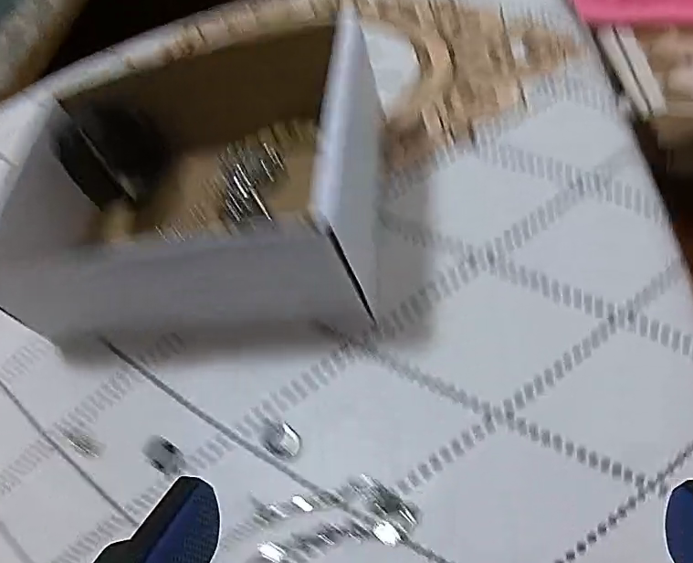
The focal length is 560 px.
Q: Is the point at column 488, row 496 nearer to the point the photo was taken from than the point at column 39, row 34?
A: yes
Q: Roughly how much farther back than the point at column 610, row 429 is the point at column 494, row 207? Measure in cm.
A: roughly 6.0 cm
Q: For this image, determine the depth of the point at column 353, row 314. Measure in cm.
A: roughly 22.5 cm
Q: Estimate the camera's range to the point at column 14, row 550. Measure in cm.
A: roughly 22.2 cm
